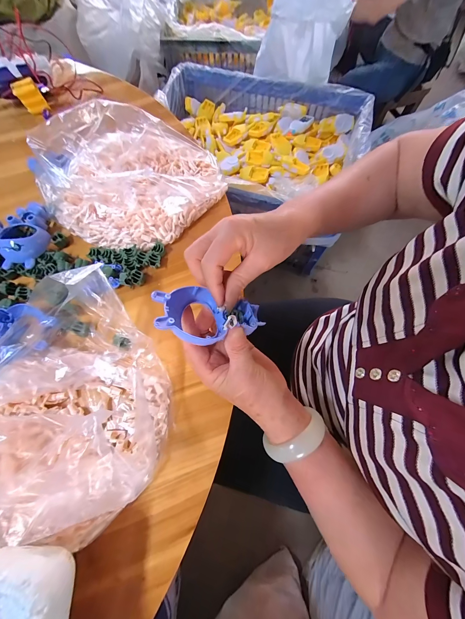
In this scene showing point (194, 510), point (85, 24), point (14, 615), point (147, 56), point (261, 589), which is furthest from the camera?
point (147, 56)

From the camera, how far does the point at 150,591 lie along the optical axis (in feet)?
0.703

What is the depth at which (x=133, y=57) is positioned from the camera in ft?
3.399

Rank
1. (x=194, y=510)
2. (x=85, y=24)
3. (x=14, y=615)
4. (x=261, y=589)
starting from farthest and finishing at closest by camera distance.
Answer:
1. (x=85, y=24)
2. (x=261, y=589)
3. (x=194, y=510)
4. (x=14, y=615)

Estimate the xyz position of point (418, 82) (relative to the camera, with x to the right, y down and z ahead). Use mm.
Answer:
(913, -1116, 1172)

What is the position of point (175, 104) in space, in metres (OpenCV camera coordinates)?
(-0.246, -0.895, 1.041)

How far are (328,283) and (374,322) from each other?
1.018m

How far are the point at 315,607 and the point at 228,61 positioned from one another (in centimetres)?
221.5

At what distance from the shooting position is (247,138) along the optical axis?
39.74 inches

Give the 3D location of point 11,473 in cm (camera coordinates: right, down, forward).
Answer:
(-19.9, 14.8, 21.6)

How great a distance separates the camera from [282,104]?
106.4 centimetres

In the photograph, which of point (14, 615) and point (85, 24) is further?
point (85, 24)

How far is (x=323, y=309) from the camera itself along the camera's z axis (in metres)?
0.526

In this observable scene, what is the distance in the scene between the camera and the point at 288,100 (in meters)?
1.044

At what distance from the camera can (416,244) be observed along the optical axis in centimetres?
23.4

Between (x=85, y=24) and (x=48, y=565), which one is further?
(x=85, y=24)

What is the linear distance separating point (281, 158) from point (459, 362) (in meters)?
0.956

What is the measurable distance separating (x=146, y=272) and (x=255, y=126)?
1007 millimetres

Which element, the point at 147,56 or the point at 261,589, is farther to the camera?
the point at 147,56

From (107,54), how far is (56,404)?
1.354 metres

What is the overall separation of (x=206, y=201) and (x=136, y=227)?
0.341 ft

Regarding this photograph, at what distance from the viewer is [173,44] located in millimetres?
1183

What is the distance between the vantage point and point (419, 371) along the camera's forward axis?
0.656 feet
